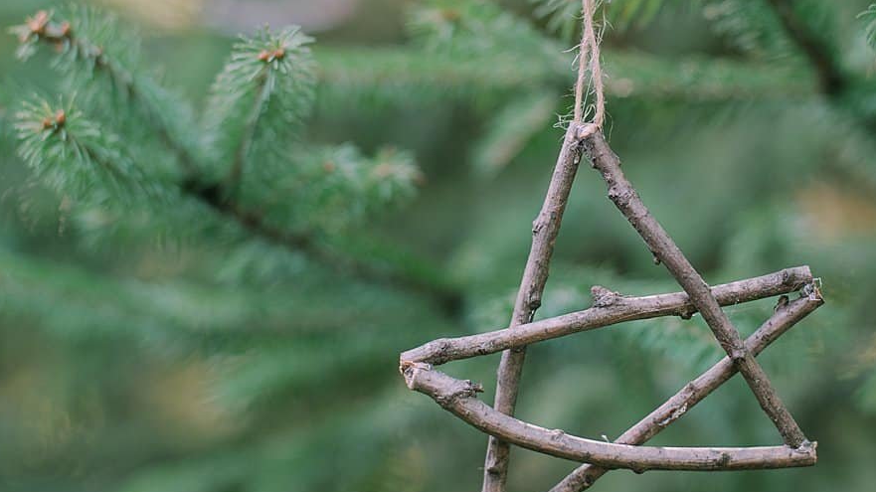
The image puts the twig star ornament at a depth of 28.2cm.
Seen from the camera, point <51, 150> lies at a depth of 30.1cm.
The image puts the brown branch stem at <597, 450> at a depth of 27.6cm.
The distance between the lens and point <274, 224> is 35.9cm.
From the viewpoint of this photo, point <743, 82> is 39.7cm away.
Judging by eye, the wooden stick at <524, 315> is 28.6cm from the camera.
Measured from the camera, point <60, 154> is 30.3cm away.
